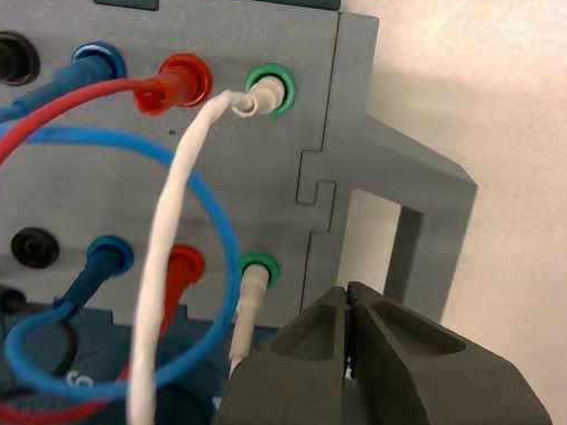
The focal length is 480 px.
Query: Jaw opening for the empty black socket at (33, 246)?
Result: Just about 1.5cm.
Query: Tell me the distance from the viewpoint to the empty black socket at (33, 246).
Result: 15.7cm, roughly.
